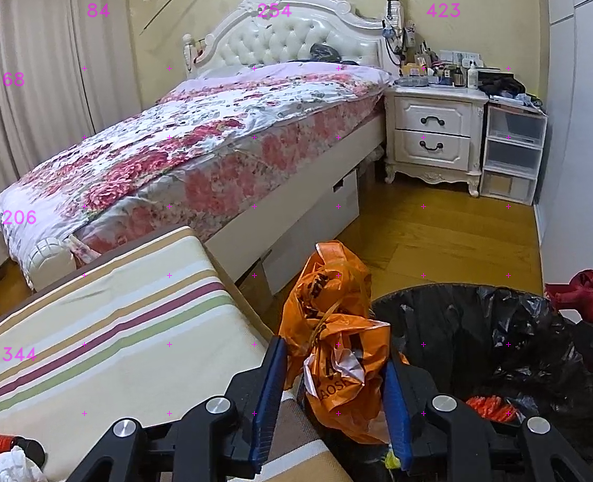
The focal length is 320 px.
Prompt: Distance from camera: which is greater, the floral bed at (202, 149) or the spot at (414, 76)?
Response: In terms of distance to the camera, between the floral bed at (202, 149) and the spot at (414, 76) the larger belongs to the spot at (414, 76).

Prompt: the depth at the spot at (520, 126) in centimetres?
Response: The distance between the lens and the spot at (520, 126) is 125.1cm.

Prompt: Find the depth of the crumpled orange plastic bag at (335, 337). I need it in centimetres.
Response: From the lens, the crumpled orange plastic bag at (335, 337) is about 10.0cm away.

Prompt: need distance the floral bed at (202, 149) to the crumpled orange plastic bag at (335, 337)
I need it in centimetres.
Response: Measured in 3D, the distance from the floral bed at (202, 149) to the crumpled orange plastic bag at (335, 337) is 71.0cm.

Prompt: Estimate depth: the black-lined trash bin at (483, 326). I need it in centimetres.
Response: Measured from the camera, the black-lined trash bin at (483, 326) is 28.2cm away.

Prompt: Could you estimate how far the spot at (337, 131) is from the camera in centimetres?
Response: The picture puts the spot at (337, 131) at a depth of 119.7cm.

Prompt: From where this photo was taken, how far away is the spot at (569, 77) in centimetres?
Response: Judging by eye, the spot at (569, 77) is 75.3cm from the camera.

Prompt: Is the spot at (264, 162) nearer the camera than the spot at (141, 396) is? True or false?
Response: false

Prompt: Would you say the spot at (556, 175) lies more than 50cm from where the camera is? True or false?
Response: true

